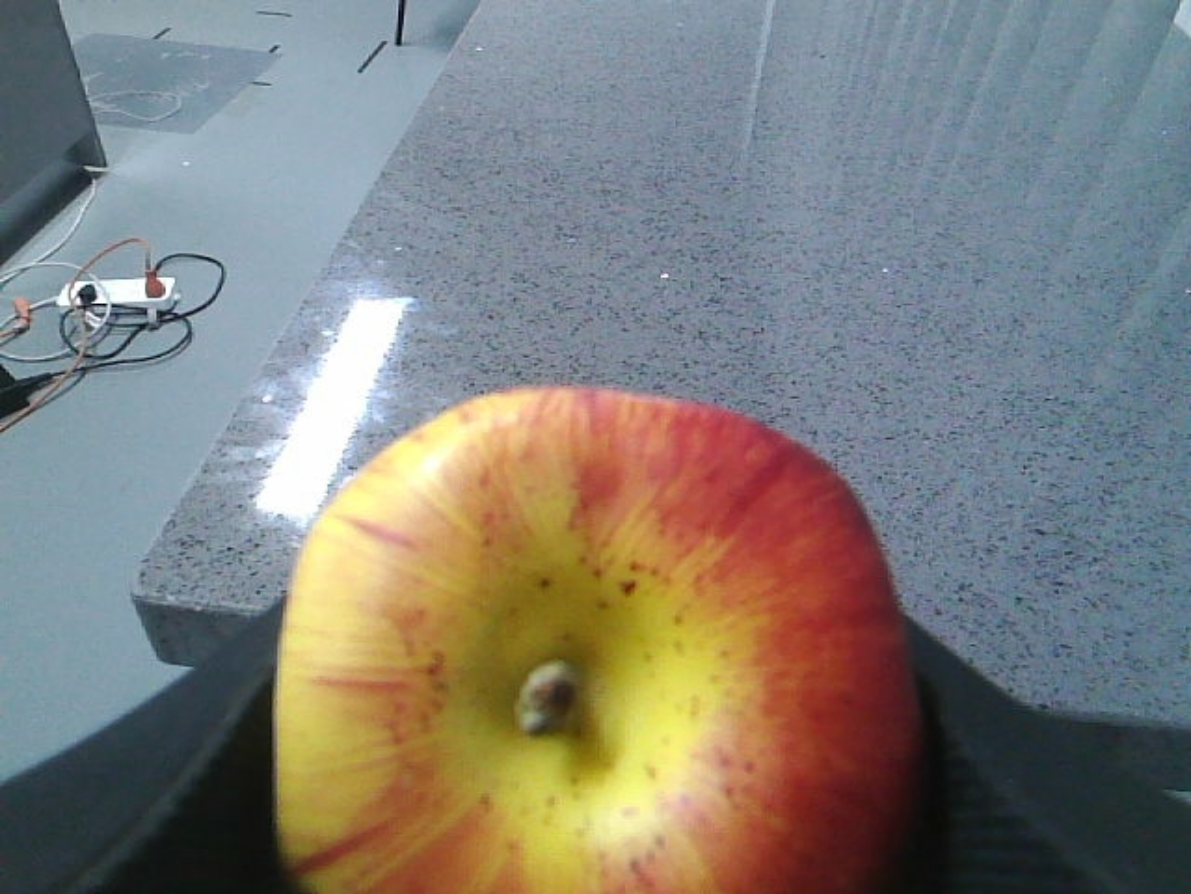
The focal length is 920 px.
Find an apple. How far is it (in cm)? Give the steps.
Position in the image: (592, 656)
Endpoints: (281, 640), (905, 640)
Span in pixels = 905 - 281 = 624 px
True span ≈ 5.8 cm
Distance from the camera = focal length × true span / span in pixels = 920 × 5.8 / 624 = 8.6 cm
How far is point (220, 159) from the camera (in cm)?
246.7
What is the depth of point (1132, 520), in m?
0.38
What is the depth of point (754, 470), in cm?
9.1
